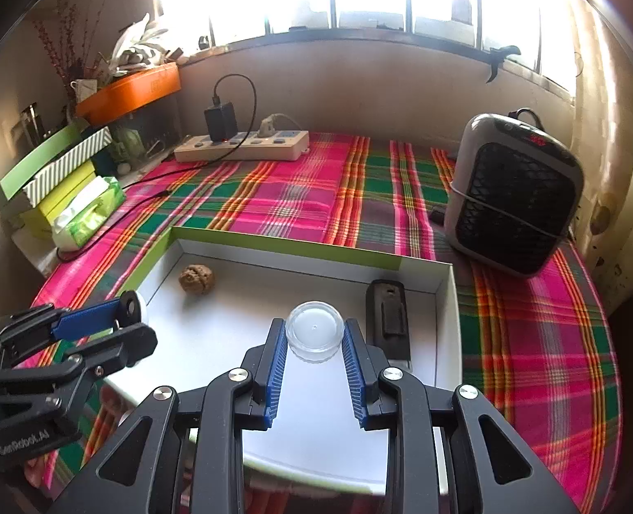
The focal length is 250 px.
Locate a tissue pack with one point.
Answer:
(90, 213)

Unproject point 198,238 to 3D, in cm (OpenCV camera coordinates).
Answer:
(-10.5, -1.7, 20.8)

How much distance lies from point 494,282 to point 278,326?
0.197m

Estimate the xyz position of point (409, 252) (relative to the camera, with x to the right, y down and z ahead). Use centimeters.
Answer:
(8.5, -0.4, 22.0)

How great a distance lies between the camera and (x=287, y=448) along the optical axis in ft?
0.377

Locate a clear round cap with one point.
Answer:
(315, 330)

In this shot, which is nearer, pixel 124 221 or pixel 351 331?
pixel 351 331

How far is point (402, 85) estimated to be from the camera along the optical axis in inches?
14.41

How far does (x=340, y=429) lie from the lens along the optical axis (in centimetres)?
12.2

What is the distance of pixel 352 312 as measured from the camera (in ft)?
0.584

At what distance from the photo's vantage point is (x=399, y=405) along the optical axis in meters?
0.063

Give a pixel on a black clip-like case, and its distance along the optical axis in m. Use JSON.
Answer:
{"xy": [386, 316], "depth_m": 0.150}

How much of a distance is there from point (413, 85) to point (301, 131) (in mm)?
231

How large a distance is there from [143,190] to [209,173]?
12.7cm

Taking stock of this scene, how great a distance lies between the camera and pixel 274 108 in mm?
461

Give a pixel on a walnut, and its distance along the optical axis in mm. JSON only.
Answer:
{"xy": [197, 279], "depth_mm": 177}

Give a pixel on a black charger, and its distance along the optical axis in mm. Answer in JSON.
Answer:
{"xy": [220, 121], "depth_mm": 363}

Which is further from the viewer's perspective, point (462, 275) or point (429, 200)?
point (429, 200)

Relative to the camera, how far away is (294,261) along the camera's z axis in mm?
196

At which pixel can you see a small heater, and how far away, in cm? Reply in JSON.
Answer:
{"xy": [515, 193], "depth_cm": 14.4}

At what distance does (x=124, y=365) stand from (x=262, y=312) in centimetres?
10.8

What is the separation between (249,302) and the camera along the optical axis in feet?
0.614
